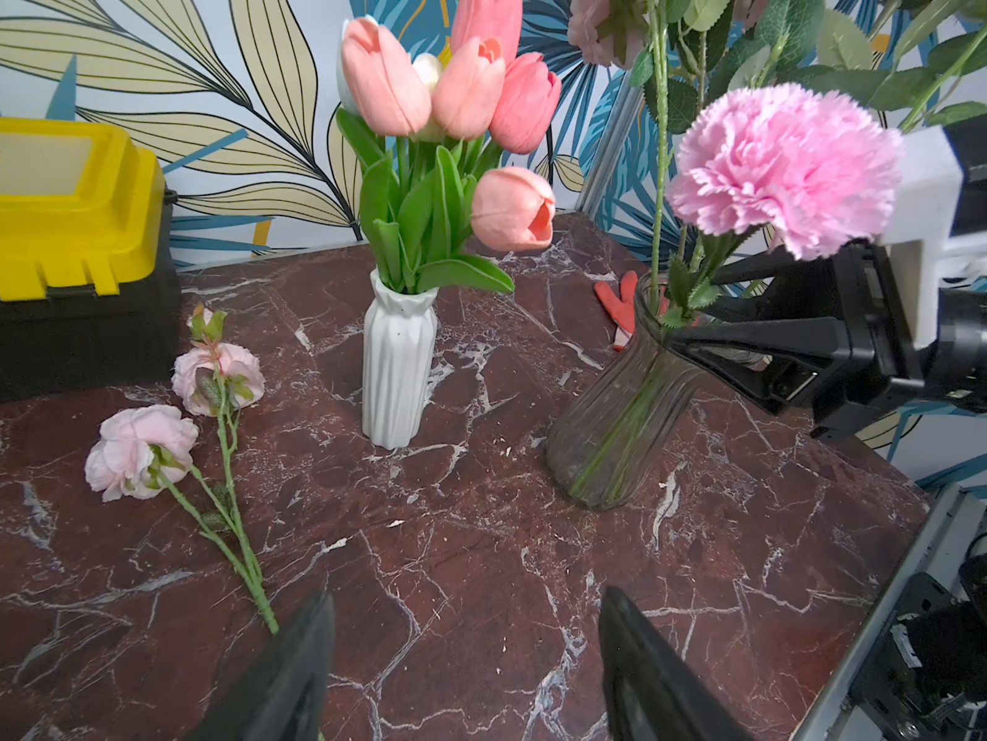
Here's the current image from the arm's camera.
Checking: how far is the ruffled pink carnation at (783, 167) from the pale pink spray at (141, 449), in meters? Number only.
0.43
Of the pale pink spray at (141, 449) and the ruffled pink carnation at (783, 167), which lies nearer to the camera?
ruffled pink carnation
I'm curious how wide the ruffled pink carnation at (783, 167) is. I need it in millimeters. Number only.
48
